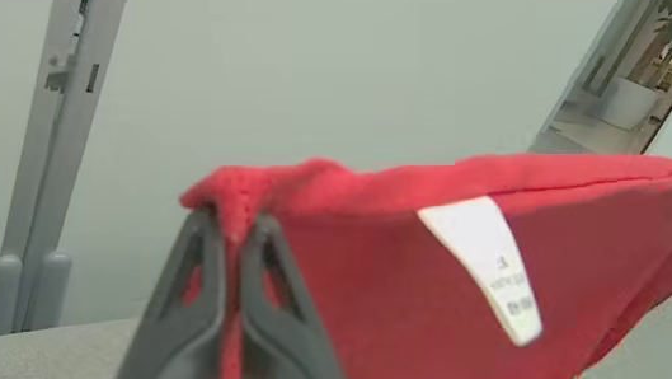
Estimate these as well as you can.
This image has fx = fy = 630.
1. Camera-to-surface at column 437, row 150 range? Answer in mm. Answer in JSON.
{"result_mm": 1151}
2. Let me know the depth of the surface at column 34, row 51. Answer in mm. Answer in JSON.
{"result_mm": 589}
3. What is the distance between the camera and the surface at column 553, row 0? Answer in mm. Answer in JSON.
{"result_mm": 1177}
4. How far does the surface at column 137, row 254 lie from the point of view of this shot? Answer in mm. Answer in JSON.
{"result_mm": 829}
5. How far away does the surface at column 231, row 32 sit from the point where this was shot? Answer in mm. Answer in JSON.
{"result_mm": 750}
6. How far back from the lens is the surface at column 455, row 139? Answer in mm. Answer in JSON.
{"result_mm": 1210}
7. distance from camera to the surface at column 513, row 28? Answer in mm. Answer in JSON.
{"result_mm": 1143}
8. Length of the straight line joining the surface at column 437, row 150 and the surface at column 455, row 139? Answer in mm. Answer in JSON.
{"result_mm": 75}
